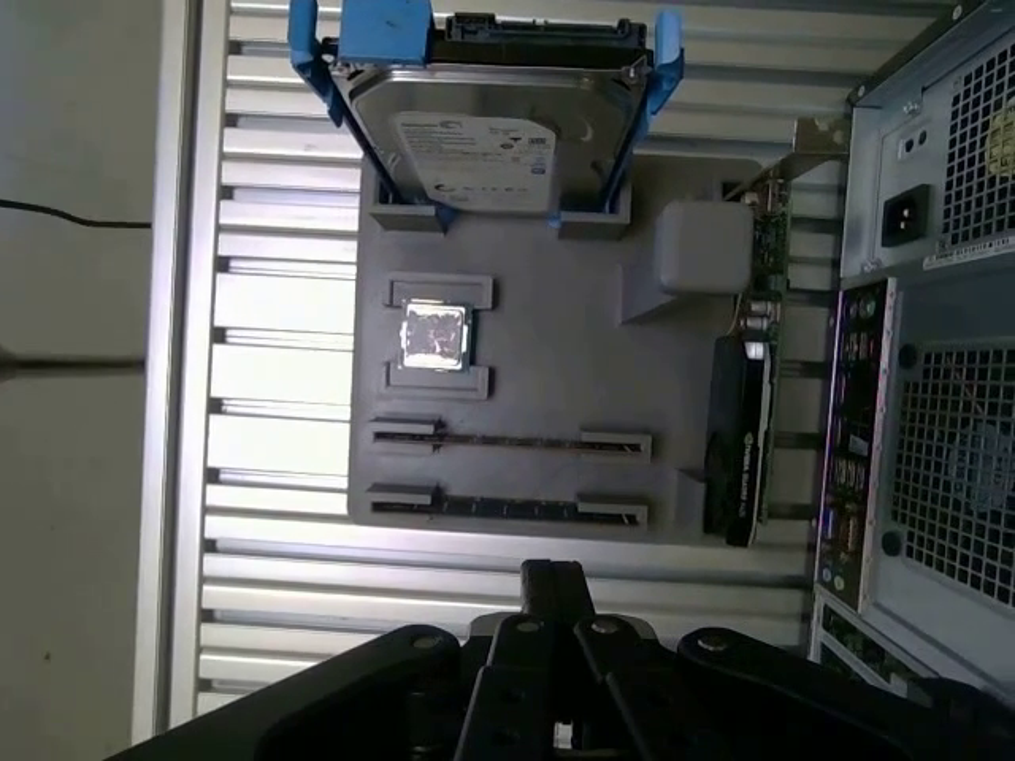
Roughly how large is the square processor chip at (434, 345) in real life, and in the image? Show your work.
Real span ≈ 3.5 cm
Opposite edges: (433, 370), (436, 302)
Span in pixels = √((436 - 433)² + (370 - 302)²) = 68 px
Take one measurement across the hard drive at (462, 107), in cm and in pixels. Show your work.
Real span ≈ 10.9 cm
Opposite edges: (326, 101), (651, 116)
Span in pixels = √((651 - 326)² + (116 - 101)²) = 325 px
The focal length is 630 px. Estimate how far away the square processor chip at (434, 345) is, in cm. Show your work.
Depth = focal length · real span / span in pixels = 630 · 3.5 / 68 = 32.4 cm
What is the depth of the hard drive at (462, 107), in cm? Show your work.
Depth = focal length · real span / span in pixels = 630 · 10.9 / 325 = 21.1 cm
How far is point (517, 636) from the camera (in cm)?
10.8
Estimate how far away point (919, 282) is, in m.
0.264
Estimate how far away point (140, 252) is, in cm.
113.7
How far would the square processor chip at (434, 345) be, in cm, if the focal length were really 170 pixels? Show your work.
Depth = focal length · real span / span in pixels = 170 · 3.5 / 68 = 8.8 cm
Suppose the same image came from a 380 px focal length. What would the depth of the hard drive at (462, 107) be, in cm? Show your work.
Depth = focal length · real span / span in pixels = 380 · 10.9 / 325 = 12.7 cm
